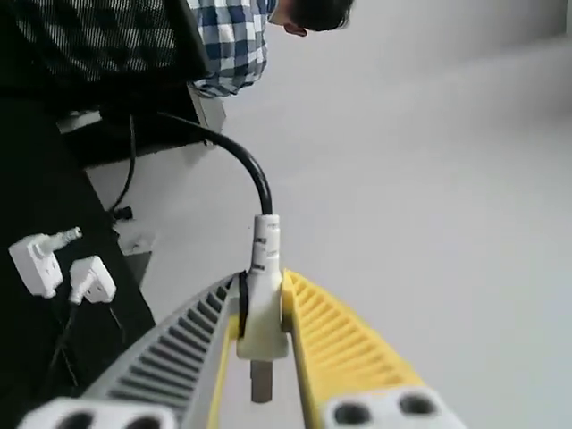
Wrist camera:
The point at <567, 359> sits 75.3 cm from the camera.
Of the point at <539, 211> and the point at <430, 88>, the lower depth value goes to the point at <539, 211>.
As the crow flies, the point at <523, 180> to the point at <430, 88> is 45.1 cm.
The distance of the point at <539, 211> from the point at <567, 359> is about 37.6 cm.
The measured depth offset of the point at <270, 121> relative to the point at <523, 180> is 34.9 cm.
